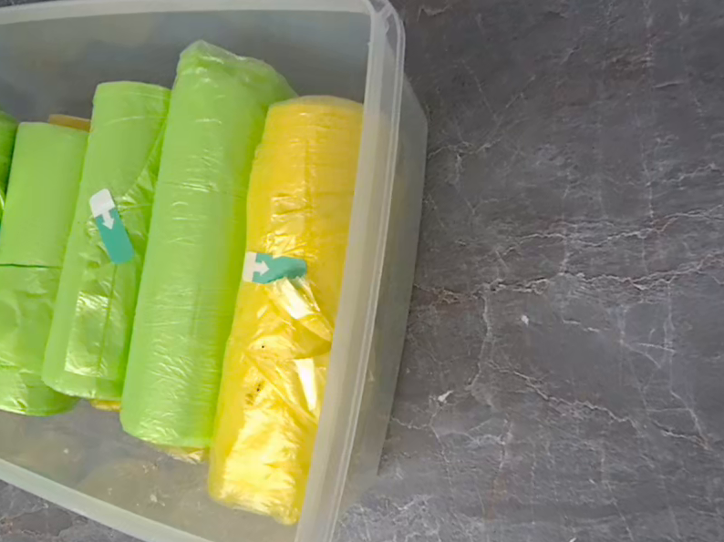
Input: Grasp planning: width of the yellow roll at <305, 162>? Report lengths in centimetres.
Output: 3.7 centimetres
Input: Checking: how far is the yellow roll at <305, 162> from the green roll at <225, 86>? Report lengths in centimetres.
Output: 4.8 centimetres
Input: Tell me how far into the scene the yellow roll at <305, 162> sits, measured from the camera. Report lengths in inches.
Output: 8.4 inches
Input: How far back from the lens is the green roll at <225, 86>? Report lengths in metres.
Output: 0.236 metres
